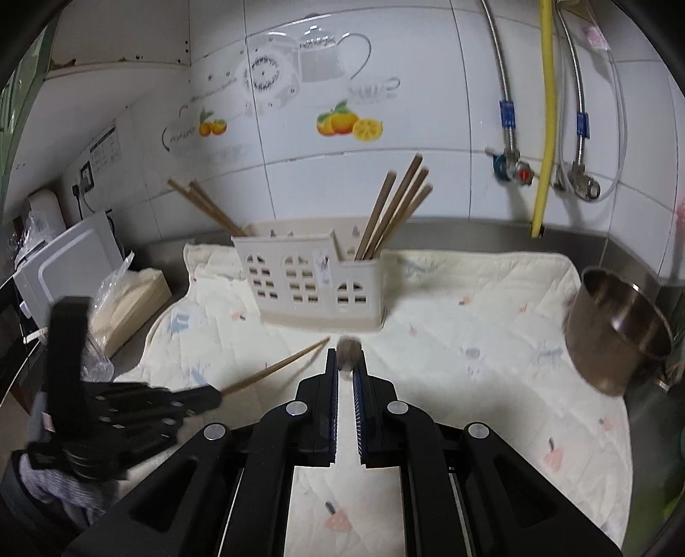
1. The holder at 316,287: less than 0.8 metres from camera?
Yes
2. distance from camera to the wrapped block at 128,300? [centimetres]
Estimated at 42.2 centimetres.
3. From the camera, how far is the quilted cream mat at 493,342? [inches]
About 11.9 inches.
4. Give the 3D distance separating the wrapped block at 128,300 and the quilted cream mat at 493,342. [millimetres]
Approximately 662 millimetres.
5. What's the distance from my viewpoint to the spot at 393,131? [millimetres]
The depth is 331 millimetres.
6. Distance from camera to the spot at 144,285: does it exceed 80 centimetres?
No
